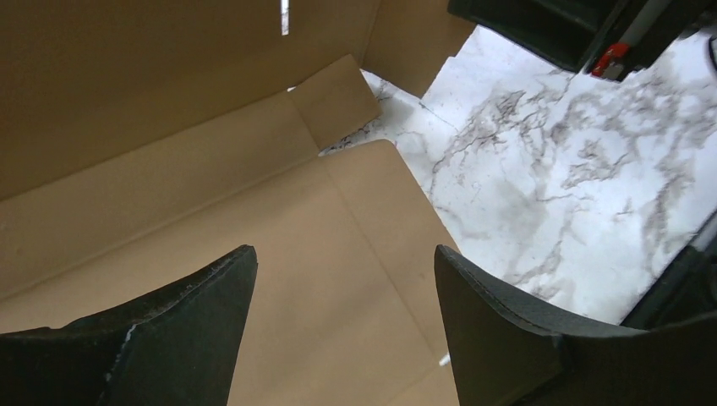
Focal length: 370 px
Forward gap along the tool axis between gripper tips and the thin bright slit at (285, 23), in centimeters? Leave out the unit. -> 14.9
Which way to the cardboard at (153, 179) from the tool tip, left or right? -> left
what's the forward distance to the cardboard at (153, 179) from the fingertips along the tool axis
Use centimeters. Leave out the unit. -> 10.0
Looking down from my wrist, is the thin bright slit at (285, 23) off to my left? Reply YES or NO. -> YES
